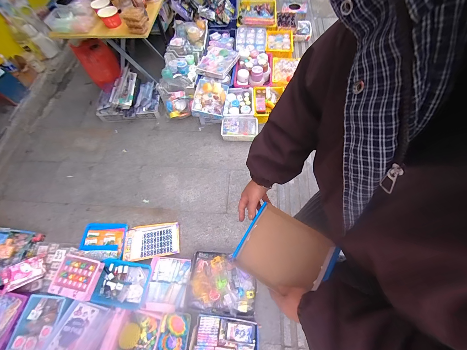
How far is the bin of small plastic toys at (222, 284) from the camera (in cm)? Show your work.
Edge pixels: (189, 284), (256, 284)
True span ≈ 33.3 cm
Span in pixels = 256 − 189 = 67 px
Focal length ≈ 210 px
Distance = focal length × true span / span in pixels = 210 × 33.3 / 67 = 104.4 cm
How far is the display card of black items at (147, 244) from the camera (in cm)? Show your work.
Edge pixels: (124, 245), (179, 238)
True span ≈ 31.1 cm
Span in pixels = √((179 − 124)² + (245 − 238)²) = 55 px
Distance = focal length × true span / span in pixels = 210 × 31.1 / 55 = 118.7 cm
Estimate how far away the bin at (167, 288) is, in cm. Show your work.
Edge pixels: (173, 257), (162, 312)
True span ≈ 28.0 cm
Span in pixels = √((173 − 162)² + (312 − 257)²) = 56 px
Distance = focal length × true span / span in pixels = 210 × 28.0 / 56 = 105.0 cm
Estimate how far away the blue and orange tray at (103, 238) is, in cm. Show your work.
Edge pixels: (84, 232), (124, 242)
True span ≈ 23.3 cm
Span in pixels = √((124 − 84)² + (242 − 232)²) = 41 px
Distance = focal length × true span / span in pixels = 210 × 23.3 / 41 = 119.3 cm
